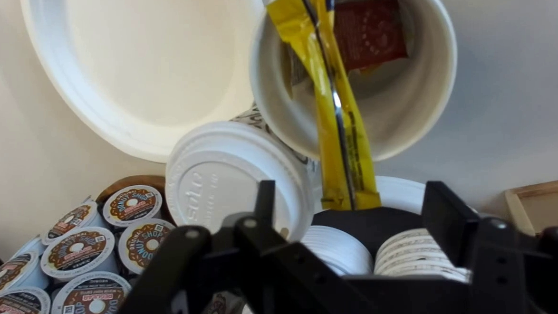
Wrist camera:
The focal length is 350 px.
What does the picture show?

A black gripper is above a light surface with coffee pods, stacked white lids and cups, a white plate-like item, and a white container holding a yellow packet and a red one.

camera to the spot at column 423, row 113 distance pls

157 millimetres

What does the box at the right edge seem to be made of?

Wood, by the look of it.

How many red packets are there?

There is one red packet.

